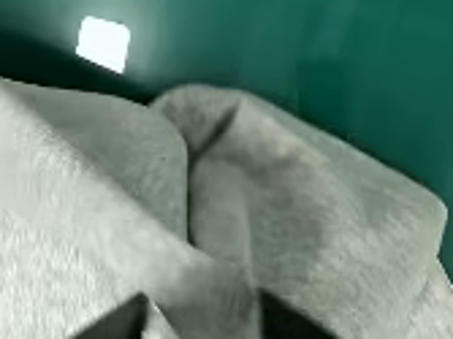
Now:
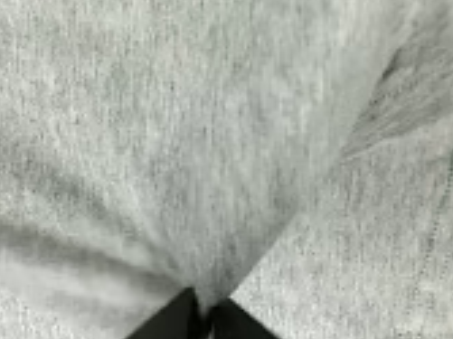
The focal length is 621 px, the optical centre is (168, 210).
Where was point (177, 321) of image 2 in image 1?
on the gripper
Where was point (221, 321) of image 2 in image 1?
on the gripper
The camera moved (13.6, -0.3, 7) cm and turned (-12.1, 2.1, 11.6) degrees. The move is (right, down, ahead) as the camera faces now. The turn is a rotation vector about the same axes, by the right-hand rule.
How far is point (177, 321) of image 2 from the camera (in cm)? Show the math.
Match in image 1: it moves with the camera, so can't triangulate
Depth by eye ≈ 14.4 cm
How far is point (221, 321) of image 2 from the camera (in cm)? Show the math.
Match in image 1: it moves with the camera, so can't triangulate
Depth by eye ≈ 14.6 cm
